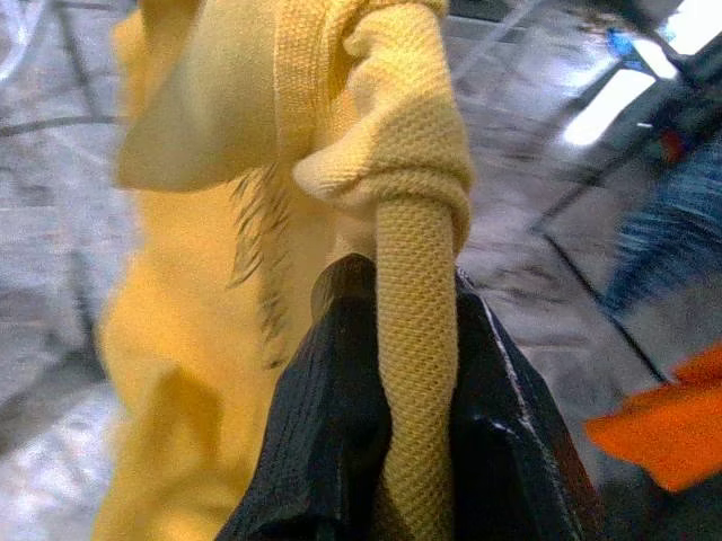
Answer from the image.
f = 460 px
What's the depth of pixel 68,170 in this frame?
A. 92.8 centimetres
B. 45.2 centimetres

A. 92.8 centimetres

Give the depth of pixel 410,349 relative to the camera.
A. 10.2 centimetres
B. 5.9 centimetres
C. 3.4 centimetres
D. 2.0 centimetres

B. 5.9 centimetres

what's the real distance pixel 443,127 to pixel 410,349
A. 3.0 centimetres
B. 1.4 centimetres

A. 3.0 centimetres

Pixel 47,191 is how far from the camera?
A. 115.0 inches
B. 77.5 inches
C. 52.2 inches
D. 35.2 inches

D. 35.2 inches

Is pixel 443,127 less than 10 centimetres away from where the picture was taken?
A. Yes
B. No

A. Yes

